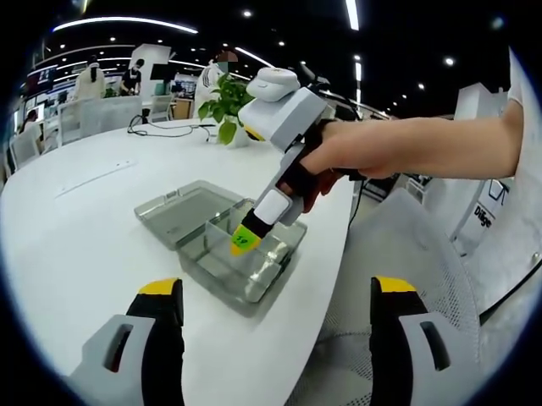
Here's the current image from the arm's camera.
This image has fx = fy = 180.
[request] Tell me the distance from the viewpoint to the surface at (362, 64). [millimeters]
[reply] 2972
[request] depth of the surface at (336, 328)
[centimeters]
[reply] 18.1
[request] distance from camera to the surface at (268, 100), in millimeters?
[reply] 136
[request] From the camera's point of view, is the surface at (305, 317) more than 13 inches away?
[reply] No
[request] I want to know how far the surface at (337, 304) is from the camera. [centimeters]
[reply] 22.0
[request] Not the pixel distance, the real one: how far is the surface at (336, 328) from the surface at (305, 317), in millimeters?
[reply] 49
